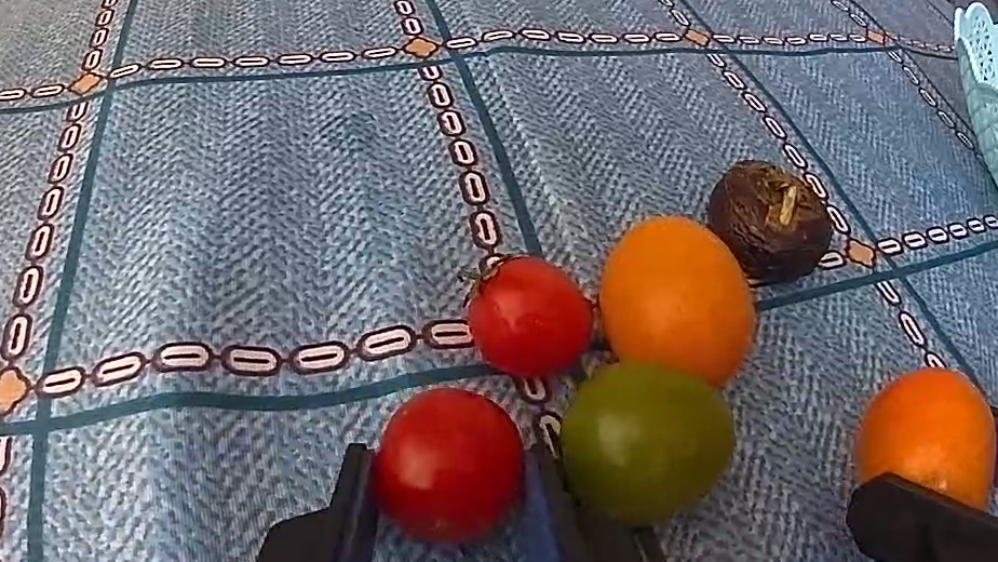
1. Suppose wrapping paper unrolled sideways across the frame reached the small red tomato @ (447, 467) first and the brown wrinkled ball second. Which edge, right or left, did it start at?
Left
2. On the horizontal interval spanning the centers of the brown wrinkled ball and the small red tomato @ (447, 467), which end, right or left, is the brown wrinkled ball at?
Right
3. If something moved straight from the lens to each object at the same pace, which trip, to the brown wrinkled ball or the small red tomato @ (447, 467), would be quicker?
The small red tomato
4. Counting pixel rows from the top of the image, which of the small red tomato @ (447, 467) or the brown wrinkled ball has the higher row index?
The small red tomato
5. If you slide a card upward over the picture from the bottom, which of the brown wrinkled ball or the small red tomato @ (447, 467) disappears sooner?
The small red tomato
